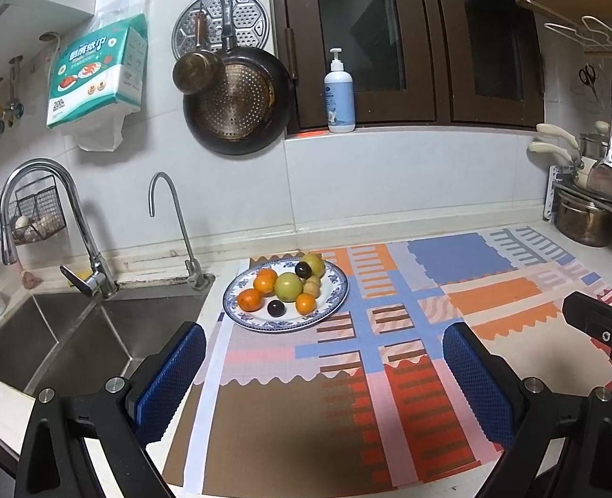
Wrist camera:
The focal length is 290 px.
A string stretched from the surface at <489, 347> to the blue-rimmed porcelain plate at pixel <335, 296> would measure 25.1 cm.
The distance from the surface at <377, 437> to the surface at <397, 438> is 2.1 cm.
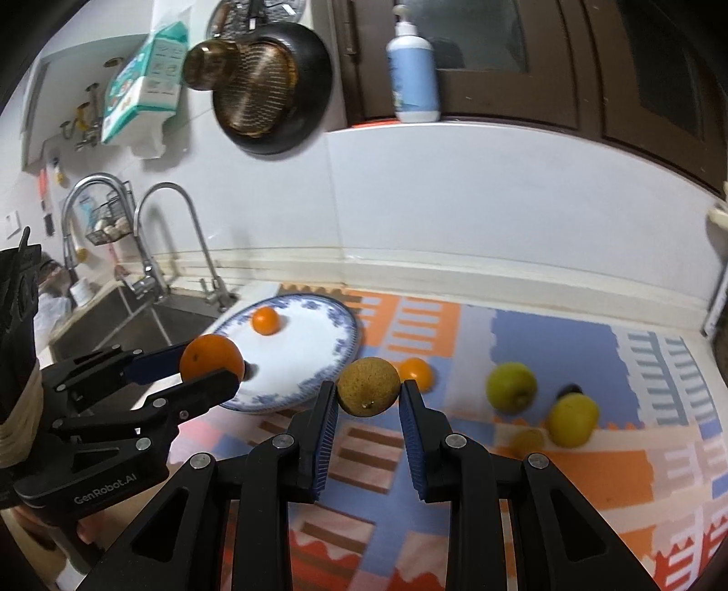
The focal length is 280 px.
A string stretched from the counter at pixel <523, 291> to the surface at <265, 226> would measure 43.5 cm.
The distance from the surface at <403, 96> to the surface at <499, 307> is 31.4 cm.
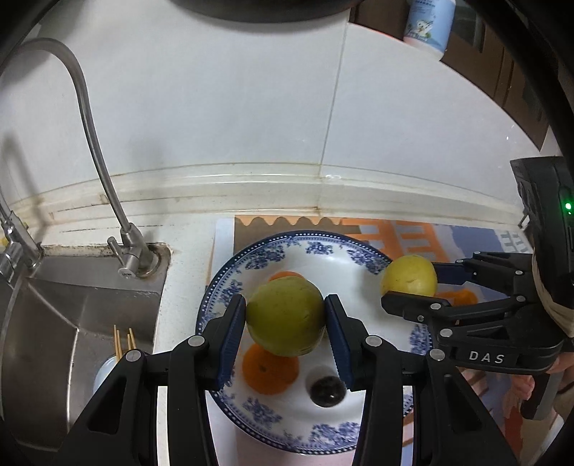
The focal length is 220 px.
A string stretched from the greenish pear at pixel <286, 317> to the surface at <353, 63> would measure 24.3 cm.
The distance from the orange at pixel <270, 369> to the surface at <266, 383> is 1.1 cm.
